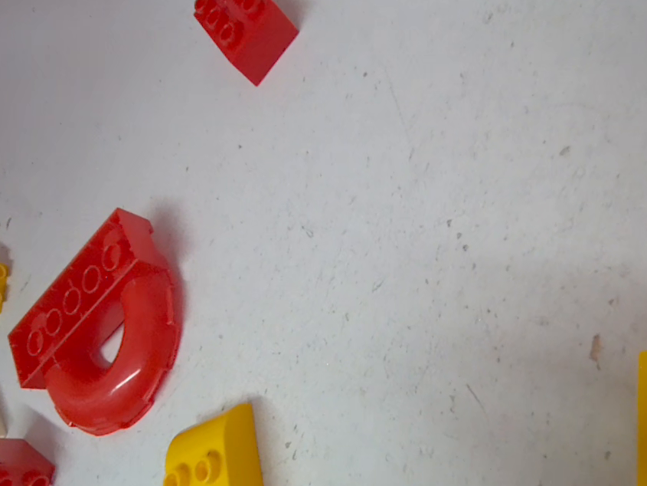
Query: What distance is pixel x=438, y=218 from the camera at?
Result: About 190 mm.
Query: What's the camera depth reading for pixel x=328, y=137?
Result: About 235 mm.
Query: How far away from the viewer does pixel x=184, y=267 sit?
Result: About 266 mm.
